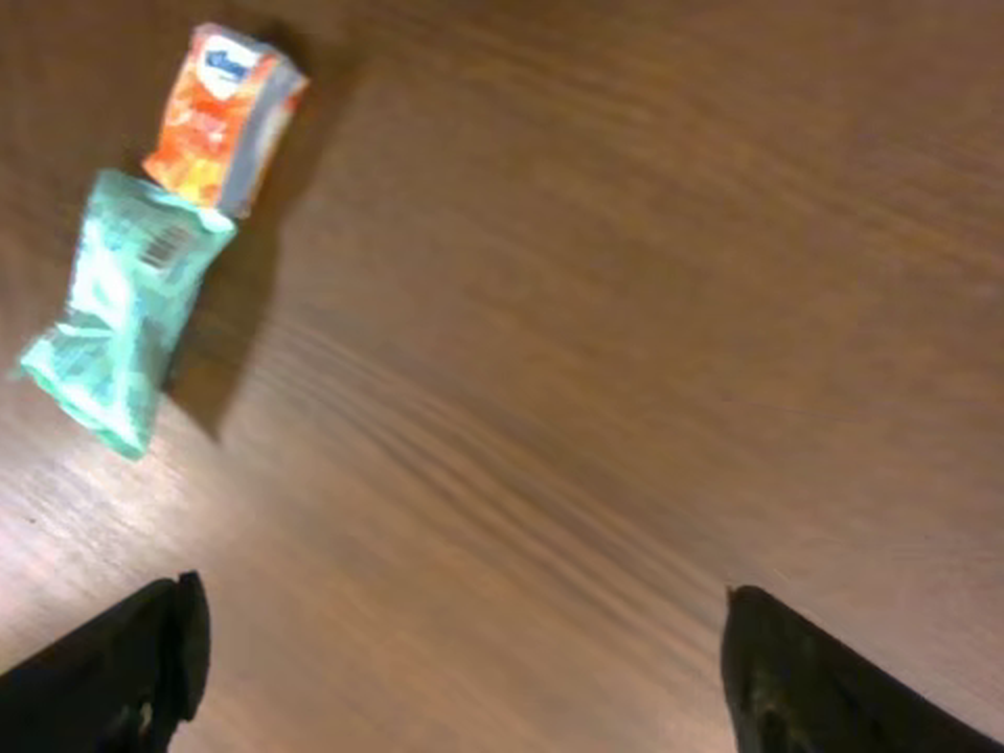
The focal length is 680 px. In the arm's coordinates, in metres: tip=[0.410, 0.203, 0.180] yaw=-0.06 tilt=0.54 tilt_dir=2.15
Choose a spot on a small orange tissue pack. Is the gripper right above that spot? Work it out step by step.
Small orange tissue pack: pixel (239, 84)
Going straight down, the gripper lands at: (609, 460)
Error right in the picture ≈ -0.156 m
Error up in the picture ≈ 0.161 m
Picture right, in the arm's axes = (cos(yaw), sin(yaw)) = (cos(-0.06), sin(-0.06)) = (0.998, -0.060)
Picture up, in the arm's axes = (-sin(yaw), cos(yaw)) = (0.060, 0.998)
Move = error right × picture right + error up × picture up = -0.156 × (0.998, -0.060) + 0.161 × (0.060, 0.998) = (-0.146, 0.170) m
Goal = tip + move = (0.410, 0.203) + (-0.146, 0.170) = (0.264, 0.373) m
Distance to move = √((-0.146)² + 0.170²) = 0.224 m
Lined up (within 0.02 m)? 0.224 ≥ 0.02, so no
